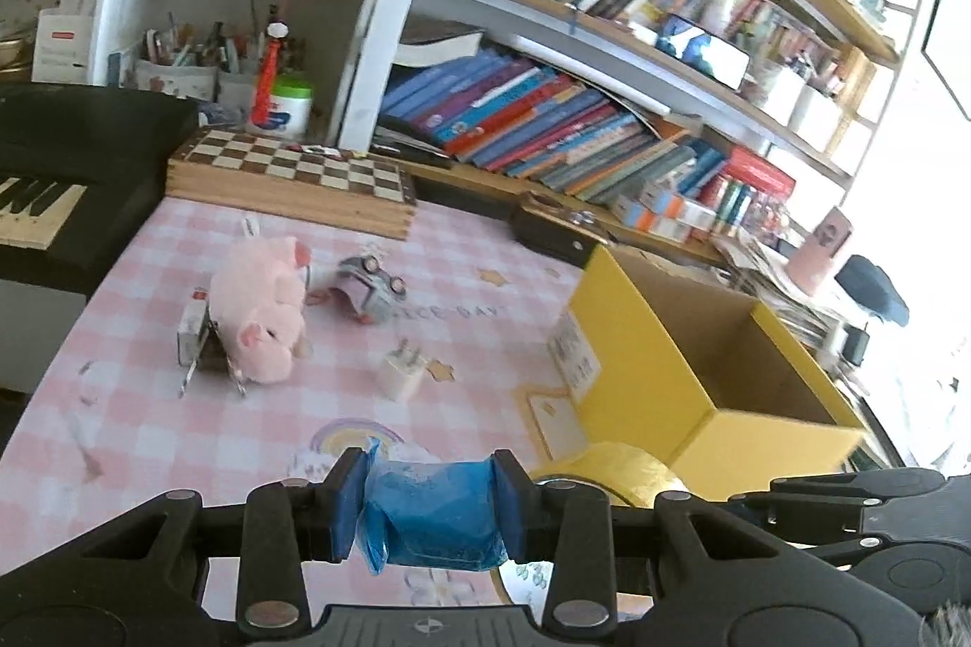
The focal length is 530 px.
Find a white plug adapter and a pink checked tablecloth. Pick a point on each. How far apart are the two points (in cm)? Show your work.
White plug adapter: pixel (402, 368), depth ≈ 37.3 cm
Pink checked tablecloth: pixel (276, 424), depth ≈ 33.2 cm
Offset in the image plane ≈ 8.8 cm
Depth offset = 37.3 − 33.2 = 4.1 cm
Total distance = √(offset in the image plane² + depth offset²) = √(8.8² + 4.1²) = 9.7 cm
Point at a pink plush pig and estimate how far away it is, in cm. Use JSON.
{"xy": [258, 308], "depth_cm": 33.6}
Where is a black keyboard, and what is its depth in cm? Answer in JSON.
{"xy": [1, 164], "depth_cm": 42.9}
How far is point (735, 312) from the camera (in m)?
0.508
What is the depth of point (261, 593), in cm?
6.4
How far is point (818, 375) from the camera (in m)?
0.409
